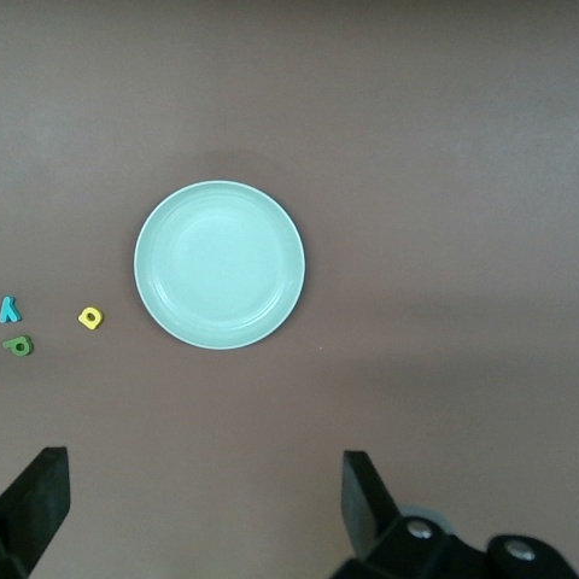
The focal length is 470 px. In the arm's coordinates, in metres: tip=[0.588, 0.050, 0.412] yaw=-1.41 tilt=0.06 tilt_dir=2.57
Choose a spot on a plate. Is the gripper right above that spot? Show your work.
Plate: pixel (220, 253)
Spot straight below the gripper: (242, 286)
Gap right in the picture ≈ -0.026 m
Gap up in the picture ≈ 0.040 m
Picture right, in the arm's axes = (cos(yaw), sin(yaw)) = (cos(-1.41), sin(-1.41)) = (0.160, -0.987)
Picture up, in the arm's axes = (-sin(yaw), cos(yaw)) = (0.987, 0.160)
Move = gap right · picture right + gap up · picture up = -0.026 · (0.160, -0.987) + 0.040 · (0.987, 0.160) = (0.035, 0.032) m
New position = tip + move = (0.588, 0.050) + (0.035, 0.032) = (0.623, 0.082) m
Length of the move = √(0.035² + 0.032²) = 0.047 m
Lined up (within 0.02 m)? 0.047 ≥ 0.02, so no
